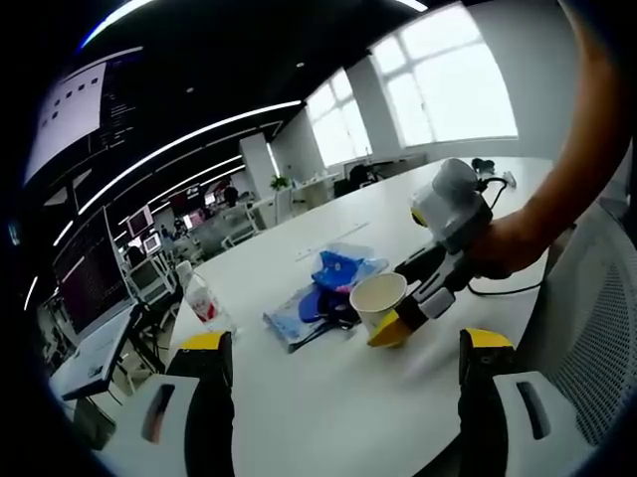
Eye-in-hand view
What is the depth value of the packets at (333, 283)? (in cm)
38.0 cm.
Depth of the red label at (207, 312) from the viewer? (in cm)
31.5 cm.
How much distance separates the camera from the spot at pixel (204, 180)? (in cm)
502.6 cm.
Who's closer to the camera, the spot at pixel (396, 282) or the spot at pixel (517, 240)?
The spot at pixel (517, 240).
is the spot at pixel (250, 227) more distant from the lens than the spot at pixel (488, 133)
Yes.
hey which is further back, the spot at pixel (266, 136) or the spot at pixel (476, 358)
The spot at pixel (266, 136).
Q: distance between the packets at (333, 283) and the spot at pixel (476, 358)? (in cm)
31.8 cm.
